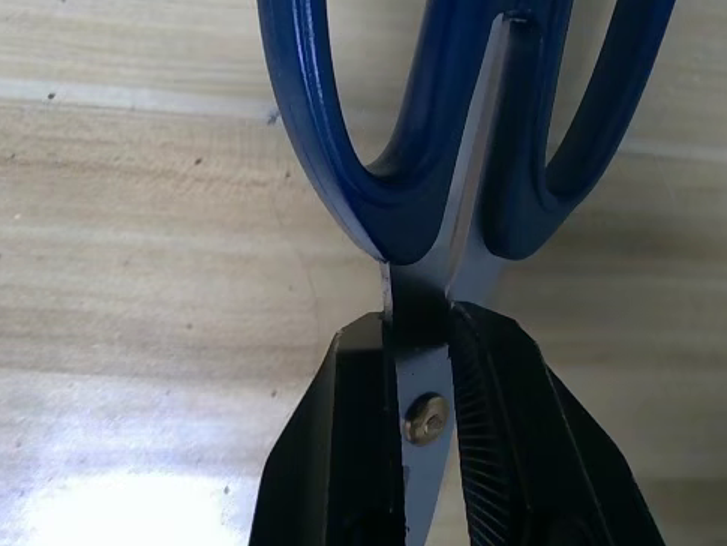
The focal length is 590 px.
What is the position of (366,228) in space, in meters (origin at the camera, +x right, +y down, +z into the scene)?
(0.000, -0.006, 0.079)

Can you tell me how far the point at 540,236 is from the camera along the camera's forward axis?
4.14 inches

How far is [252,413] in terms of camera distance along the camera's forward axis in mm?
135

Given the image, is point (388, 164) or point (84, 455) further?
point (84, 455)

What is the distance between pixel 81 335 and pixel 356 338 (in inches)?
3.08

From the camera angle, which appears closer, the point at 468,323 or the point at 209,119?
the point at 468,323

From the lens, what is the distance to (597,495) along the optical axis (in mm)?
61

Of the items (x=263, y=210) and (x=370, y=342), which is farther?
(x=263, y=210)

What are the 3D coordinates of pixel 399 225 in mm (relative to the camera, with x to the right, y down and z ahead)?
(5, -7, 84)

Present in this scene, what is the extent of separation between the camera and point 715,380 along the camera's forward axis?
0.150 m

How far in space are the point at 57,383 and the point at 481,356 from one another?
0.328 ft

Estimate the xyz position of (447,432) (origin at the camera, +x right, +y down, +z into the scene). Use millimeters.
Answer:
(15, 29, 108)

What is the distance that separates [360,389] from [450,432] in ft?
0.142

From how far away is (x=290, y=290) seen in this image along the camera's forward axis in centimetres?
13.6

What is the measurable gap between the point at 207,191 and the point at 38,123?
39 millimetres

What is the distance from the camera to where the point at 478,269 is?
0.342ft

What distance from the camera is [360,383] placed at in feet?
0.239

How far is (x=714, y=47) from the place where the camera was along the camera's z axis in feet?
0.490

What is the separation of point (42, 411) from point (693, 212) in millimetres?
163

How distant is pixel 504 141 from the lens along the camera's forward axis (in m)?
0.093

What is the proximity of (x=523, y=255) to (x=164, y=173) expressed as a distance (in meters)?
0.081
